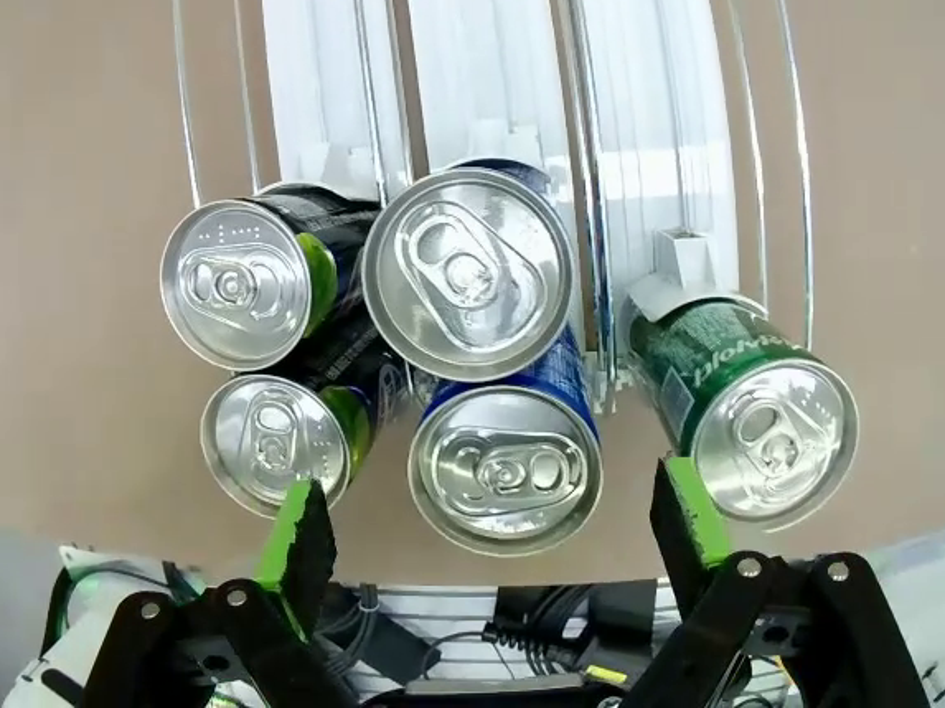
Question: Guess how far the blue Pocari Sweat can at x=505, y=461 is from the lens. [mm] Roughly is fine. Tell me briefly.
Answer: 152 millimeters.

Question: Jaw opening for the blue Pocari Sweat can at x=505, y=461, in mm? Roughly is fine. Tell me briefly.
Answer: About 52 millimeters, judging by the image.

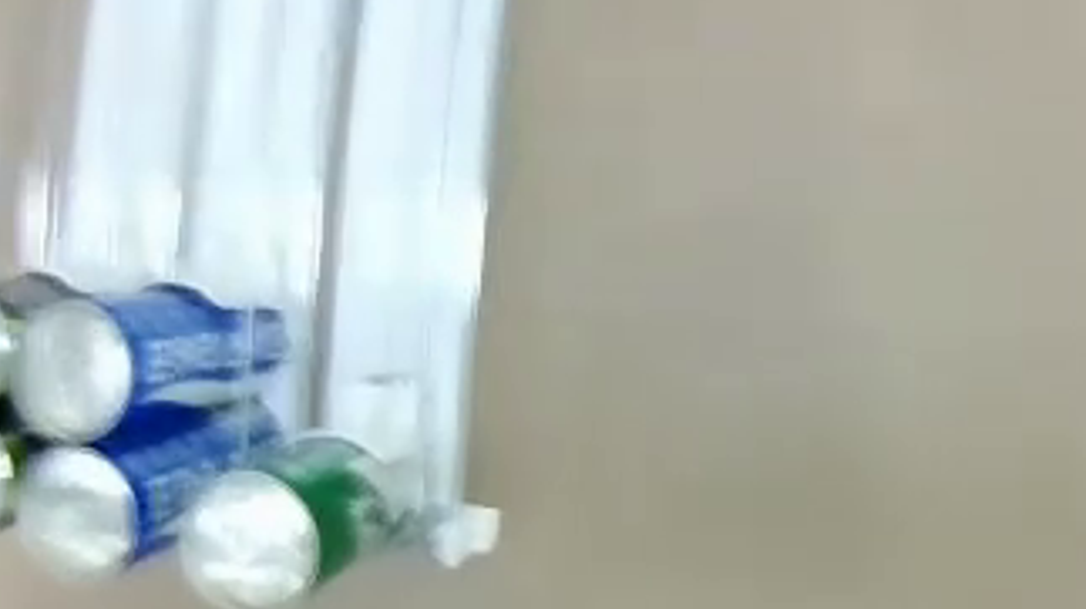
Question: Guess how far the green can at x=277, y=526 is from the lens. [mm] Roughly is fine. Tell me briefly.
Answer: 395 millimeters.

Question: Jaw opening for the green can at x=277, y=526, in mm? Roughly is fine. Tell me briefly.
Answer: About 47 millimeters, judging by the image.

